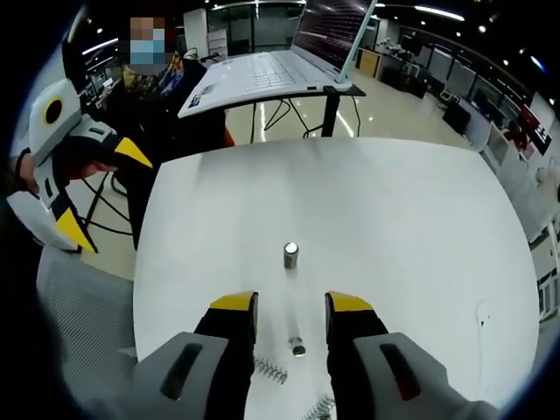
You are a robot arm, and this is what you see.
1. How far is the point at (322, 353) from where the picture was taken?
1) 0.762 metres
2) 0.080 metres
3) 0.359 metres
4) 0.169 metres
4)
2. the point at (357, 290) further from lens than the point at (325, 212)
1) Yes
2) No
2)
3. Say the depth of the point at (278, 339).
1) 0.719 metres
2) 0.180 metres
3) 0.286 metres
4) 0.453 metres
2)
